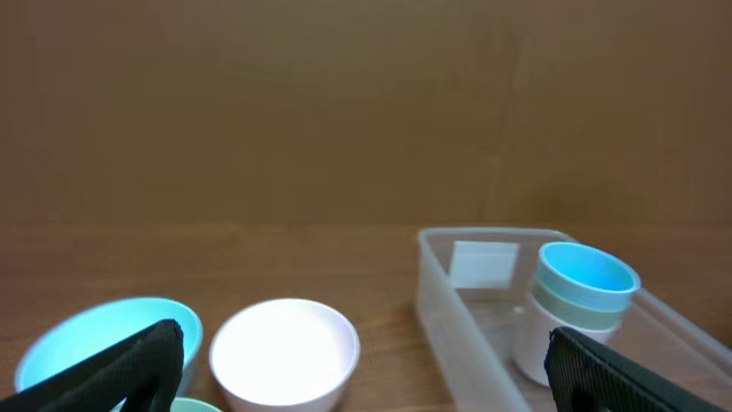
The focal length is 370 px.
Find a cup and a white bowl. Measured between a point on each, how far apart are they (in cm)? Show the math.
Cup: pixel (540, 322), depth ≈ 32.3 cm
White bowl: pixel (286, 348), depth ≈ 35.3 cm
Difference across the image ≈ 23.1 cm
Depth difference = 35.3 - 32.3 = 3.0 cm
Straight-line distance = √(difference across the image² + depth difference²) = √(23.1² + 3.0²) = 23.3 cm
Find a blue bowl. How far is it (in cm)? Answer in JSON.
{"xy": [112, 321], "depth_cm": 33.1}
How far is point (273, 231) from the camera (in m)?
0.588
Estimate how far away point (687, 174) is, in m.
0.751
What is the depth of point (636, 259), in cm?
60.6
